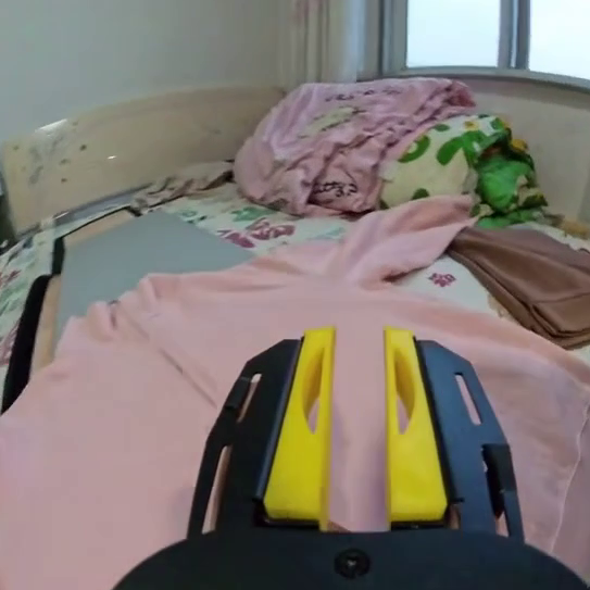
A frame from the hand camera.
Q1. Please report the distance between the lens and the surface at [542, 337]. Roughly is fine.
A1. 441 millimetres or so.

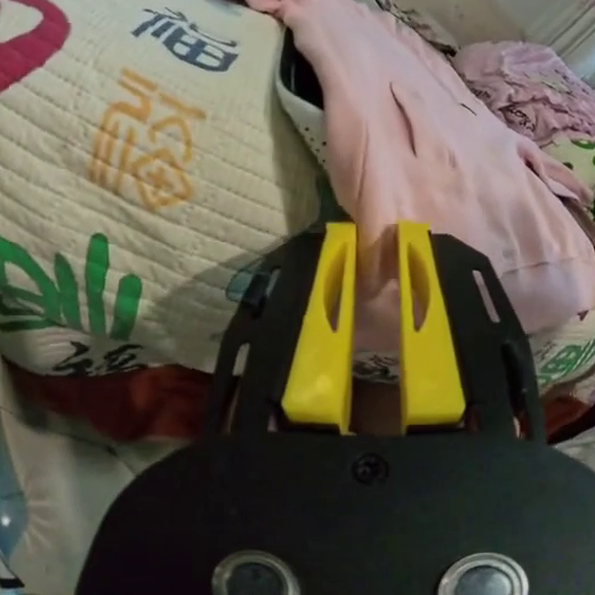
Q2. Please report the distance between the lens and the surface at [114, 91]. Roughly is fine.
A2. 179 millimetres or so.

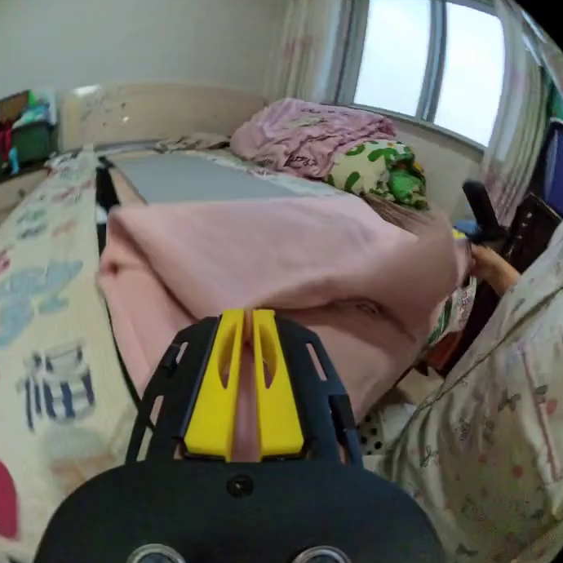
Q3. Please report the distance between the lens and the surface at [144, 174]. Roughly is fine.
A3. 916 millimetres or so.

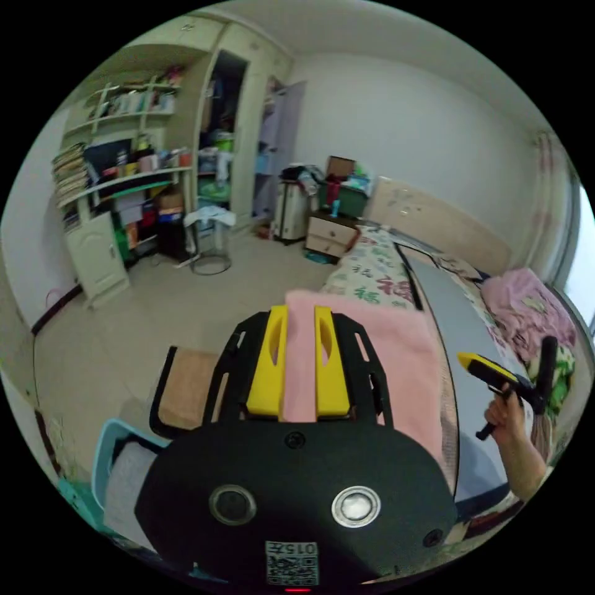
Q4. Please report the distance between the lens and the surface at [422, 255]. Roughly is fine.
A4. 1827 millimetres or so.

